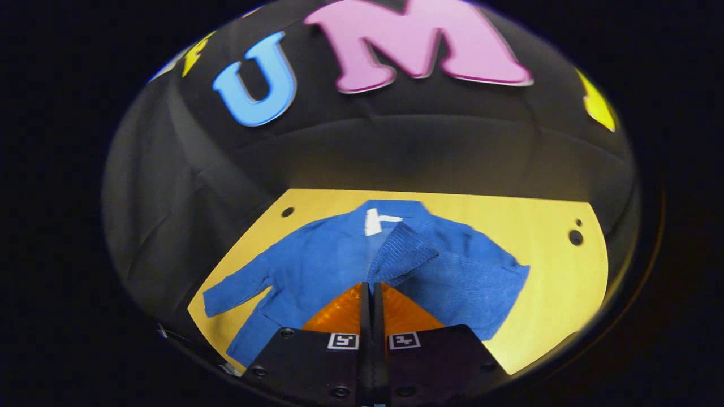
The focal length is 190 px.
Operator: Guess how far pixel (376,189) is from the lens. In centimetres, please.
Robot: 53.5 centimetres
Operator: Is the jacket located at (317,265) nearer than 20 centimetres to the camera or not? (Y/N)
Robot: N
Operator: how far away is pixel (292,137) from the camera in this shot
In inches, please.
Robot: 18.1 inches
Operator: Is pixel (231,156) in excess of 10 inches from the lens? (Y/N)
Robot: Y
